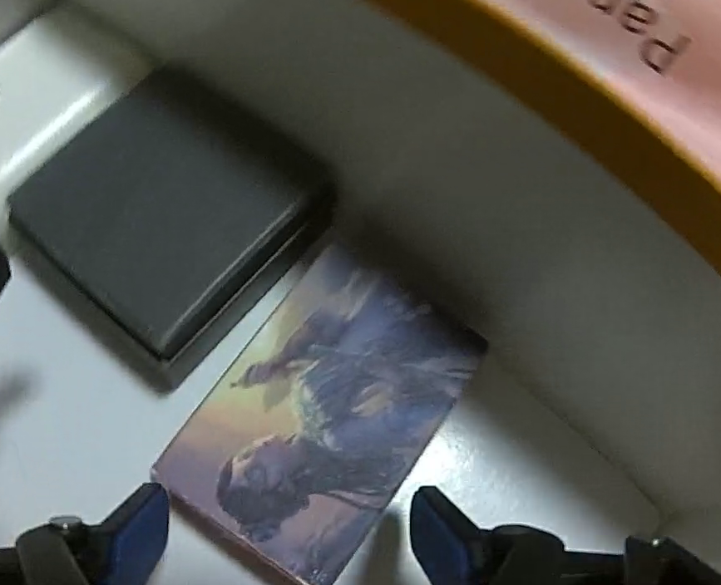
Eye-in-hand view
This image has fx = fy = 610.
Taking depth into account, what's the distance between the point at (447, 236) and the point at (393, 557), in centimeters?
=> Approximately 9.3 cm.
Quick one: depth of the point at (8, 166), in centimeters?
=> Approximately 17.4 cm.
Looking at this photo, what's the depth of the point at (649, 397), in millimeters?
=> Approximately 151 mm.
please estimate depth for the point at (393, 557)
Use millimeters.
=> Approximately 171 mm.
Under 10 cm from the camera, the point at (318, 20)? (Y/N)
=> N.
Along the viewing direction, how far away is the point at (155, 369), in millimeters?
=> Approximately 181 mm.
